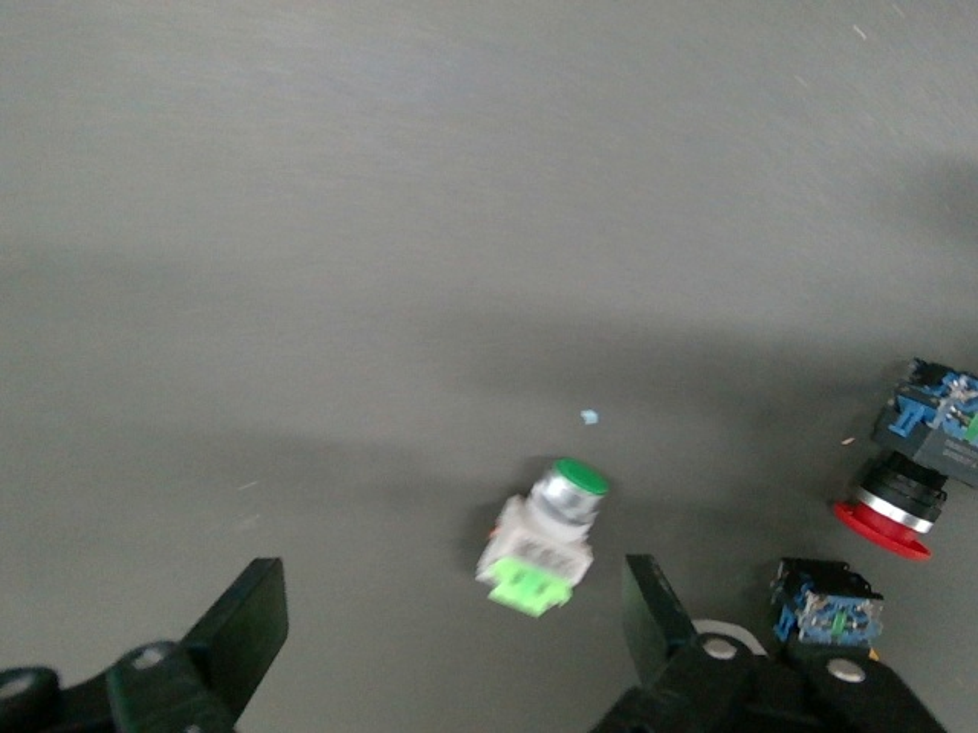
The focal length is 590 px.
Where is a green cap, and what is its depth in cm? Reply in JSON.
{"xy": [572, 469], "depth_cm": 25.7}
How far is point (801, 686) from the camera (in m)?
0.10
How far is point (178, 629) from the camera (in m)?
0.30
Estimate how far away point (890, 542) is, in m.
0.24
